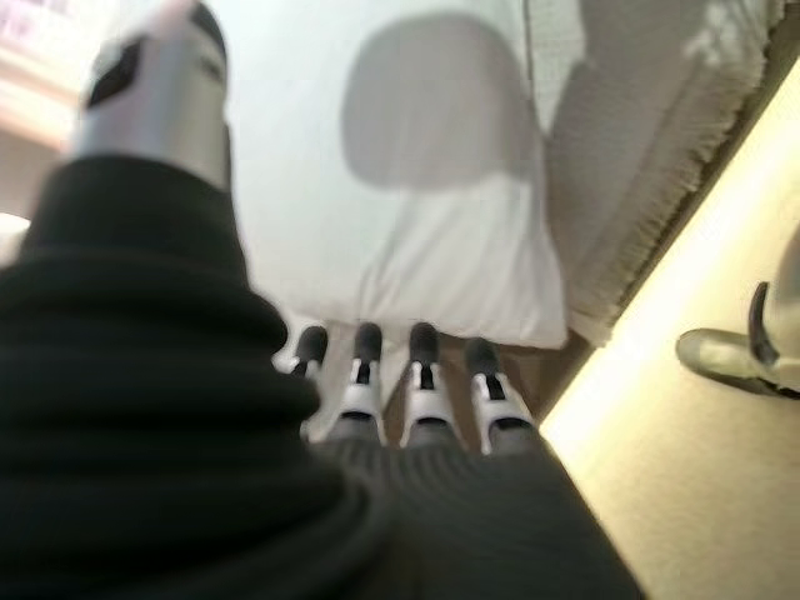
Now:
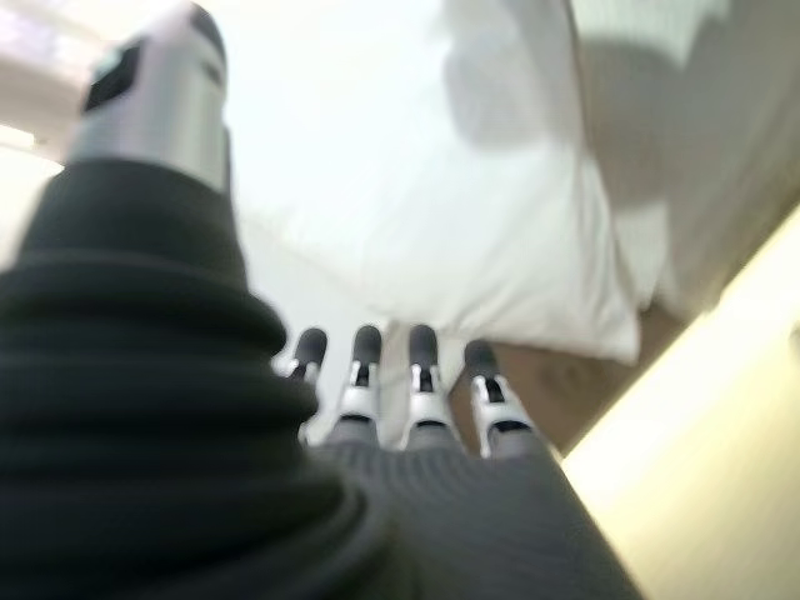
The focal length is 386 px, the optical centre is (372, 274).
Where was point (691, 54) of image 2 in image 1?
[573, 106]
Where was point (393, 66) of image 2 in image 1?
[309, 95]
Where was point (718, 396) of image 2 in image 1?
[618, 425]
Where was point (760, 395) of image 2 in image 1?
[654, 422]
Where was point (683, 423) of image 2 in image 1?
[590, 454]
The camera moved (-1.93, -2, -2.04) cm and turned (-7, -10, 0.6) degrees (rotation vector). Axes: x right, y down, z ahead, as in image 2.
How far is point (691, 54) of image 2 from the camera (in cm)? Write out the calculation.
Match in image 1: (573, 106)
Lens distortion: too large to triangulate
Estimated depth: about 34.4 cm
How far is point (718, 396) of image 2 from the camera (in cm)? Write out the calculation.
Match in image 1: (618, 425)
Lens distortion: too large to triangulate
Estimated depth: about 52.7 cm
